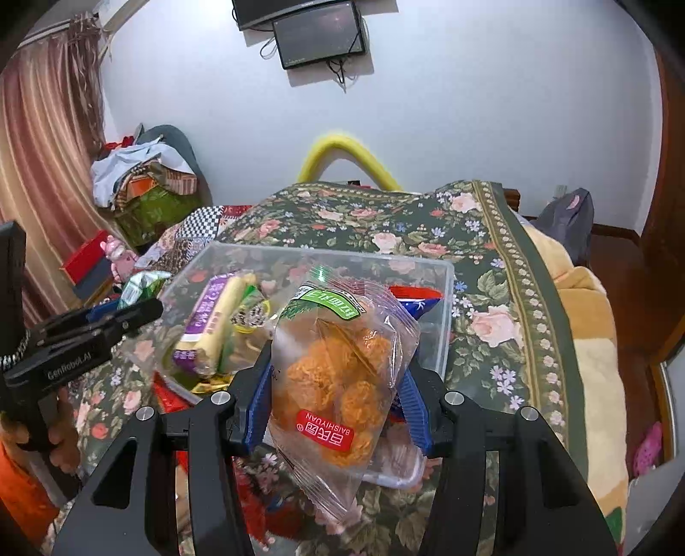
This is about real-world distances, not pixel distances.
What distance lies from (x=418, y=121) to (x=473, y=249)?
3.361 feet

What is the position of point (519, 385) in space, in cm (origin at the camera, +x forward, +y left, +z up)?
(16.6, -15.1, -8.3)

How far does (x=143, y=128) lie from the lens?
1.26 m

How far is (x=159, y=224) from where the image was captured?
106.7 cm

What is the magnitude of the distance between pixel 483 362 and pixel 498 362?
1.4 cm

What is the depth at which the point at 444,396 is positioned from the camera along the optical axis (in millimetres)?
75

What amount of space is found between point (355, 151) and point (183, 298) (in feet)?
3.94

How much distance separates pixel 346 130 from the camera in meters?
1.15

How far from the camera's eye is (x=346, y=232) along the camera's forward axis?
38.8cm

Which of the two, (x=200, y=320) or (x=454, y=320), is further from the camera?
(x=454, y=320)

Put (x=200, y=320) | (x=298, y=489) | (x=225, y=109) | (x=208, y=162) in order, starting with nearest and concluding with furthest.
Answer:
(x=298, y=489), (x=200, y=320), (x=225, y=109), (x=208, y=162)

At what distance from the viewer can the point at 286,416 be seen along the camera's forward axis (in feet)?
0.31

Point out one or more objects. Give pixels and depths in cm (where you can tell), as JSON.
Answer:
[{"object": "clear plastic box", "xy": [445, 308]}, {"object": "purple-wrapped roll", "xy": [213, 324], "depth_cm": 19.7}]

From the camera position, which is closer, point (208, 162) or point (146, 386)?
point (146, 386)

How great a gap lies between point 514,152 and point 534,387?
133.2 centimetres

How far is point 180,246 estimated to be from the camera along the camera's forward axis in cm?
88.2

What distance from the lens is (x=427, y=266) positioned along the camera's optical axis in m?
0.20

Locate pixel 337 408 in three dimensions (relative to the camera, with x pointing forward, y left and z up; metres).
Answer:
(0.091, -0.001, -0.047)
